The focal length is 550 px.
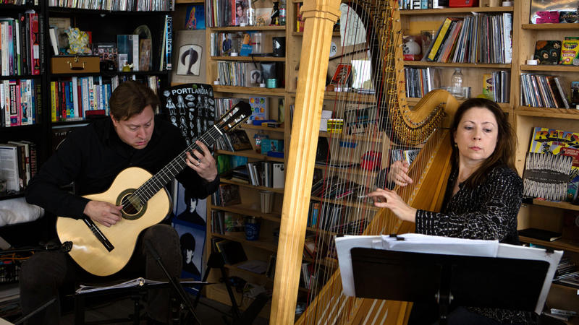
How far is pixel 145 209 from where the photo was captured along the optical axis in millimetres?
2645

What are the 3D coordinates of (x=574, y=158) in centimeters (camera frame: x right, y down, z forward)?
(145, -2, 279)

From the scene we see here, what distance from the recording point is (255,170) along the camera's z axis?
12.2ft

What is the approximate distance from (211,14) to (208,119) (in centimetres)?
73

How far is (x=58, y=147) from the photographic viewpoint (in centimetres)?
280

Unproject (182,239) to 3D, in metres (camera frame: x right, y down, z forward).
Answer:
(-0.80, 0.57, 4.11)

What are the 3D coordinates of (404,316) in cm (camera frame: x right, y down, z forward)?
(41, 54, 194)

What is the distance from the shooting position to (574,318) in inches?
111

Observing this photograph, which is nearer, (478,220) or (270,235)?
(478,220)

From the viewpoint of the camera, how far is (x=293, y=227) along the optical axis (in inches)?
45.1

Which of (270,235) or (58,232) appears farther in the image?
(270,235)

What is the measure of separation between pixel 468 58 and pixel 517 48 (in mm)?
266

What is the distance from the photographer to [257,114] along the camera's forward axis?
12.5ft

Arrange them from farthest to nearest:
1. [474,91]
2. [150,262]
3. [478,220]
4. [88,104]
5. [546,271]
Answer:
1. [88,104]
2. [474,91]
3. [150,262]
4. [478,220]
5. [546,271]

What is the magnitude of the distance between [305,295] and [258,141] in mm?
1086

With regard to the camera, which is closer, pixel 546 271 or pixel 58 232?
pixel 546 271

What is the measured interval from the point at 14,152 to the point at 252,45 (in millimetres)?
1643

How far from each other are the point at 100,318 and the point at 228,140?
1.43 m

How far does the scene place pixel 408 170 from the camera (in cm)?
224

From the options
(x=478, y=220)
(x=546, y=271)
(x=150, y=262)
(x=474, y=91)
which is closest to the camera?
(x=546, y=271)

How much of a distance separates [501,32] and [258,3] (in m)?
1.62

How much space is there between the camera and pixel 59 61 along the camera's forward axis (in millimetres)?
3443

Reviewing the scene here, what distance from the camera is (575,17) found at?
2.65 meters
